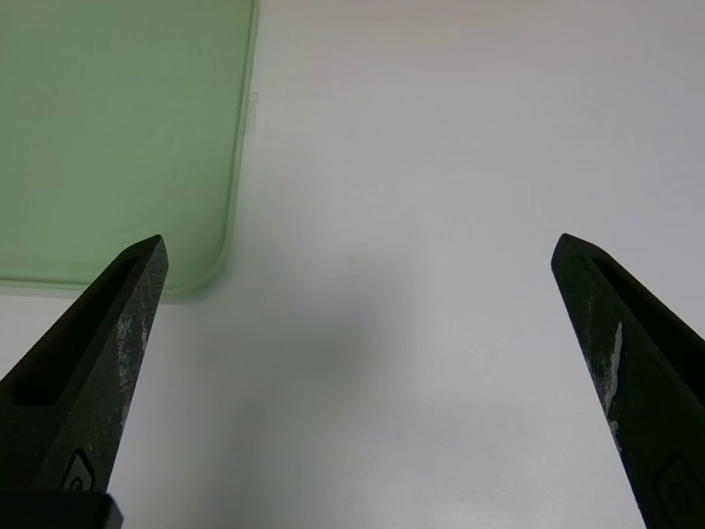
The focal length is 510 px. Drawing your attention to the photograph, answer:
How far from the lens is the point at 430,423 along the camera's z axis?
10.72 inches

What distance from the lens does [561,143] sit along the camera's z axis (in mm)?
317

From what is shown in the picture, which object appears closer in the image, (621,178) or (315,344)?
(315,344)

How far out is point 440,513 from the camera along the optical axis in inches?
10.24

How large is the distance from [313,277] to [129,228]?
119 millimetres

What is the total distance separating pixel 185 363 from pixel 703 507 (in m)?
0.26

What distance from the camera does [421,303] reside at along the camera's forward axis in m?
0.29

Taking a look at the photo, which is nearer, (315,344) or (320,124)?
(315,344)

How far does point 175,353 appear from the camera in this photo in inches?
11.16

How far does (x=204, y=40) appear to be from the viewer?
340 mm

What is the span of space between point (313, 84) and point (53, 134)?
176mm

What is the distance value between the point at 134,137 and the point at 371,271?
17.7 centimetres

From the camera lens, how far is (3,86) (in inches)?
13.11

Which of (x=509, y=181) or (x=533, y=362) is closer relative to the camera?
(x=533, y=362)

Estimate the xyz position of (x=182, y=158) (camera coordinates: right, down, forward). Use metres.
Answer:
(-0.108, -0.067, 0.316)

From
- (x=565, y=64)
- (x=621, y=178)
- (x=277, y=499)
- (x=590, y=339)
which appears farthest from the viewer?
(x=565, y=64)

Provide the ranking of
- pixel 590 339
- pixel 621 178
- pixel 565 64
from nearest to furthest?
pixel 590 339
pixel 621 178
pixel 565 64

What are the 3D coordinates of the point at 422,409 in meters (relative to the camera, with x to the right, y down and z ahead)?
(0.037, 0.078, 0.274)

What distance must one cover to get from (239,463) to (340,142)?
0.20 m

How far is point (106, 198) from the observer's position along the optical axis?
0.31m

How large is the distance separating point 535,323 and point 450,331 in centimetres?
4.7

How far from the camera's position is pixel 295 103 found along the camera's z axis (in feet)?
1.07

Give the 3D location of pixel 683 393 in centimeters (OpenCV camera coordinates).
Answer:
(4.7, 1.8, 7.5)
